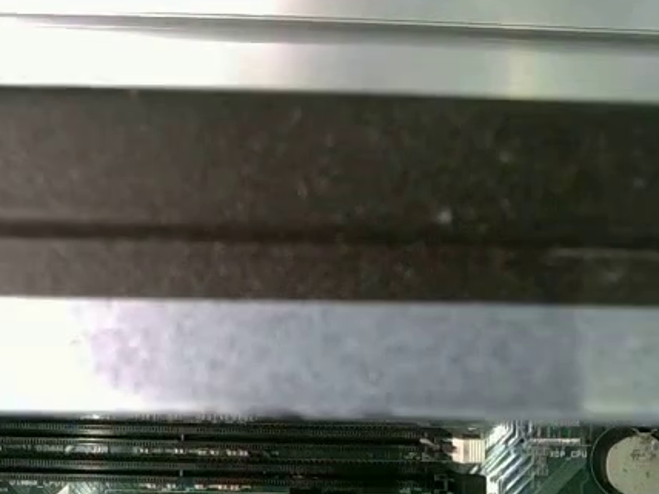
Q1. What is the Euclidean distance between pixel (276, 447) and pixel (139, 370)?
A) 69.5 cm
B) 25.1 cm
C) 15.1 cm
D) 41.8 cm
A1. C

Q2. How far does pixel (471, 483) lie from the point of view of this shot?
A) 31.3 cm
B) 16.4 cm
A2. B

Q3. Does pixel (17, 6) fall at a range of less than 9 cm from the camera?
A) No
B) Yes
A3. A

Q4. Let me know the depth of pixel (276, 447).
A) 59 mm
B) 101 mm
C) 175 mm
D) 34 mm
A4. C

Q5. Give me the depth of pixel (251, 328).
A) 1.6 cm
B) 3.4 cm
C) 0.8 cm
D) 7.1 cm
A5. B

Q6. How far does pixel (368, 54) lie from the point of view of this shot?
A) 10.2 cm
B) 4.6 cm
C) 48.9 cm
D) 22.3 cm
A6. D

